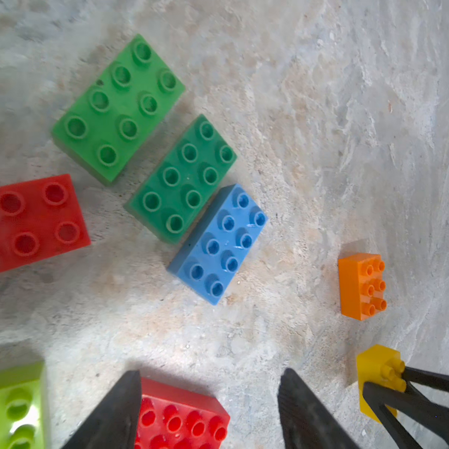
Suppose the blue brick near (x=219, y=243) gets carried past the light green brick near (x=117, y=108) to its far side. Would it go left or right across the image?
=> Left.
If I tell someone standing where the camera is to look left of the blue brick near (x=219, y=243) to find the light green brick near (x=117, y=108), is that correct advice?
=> Yes.
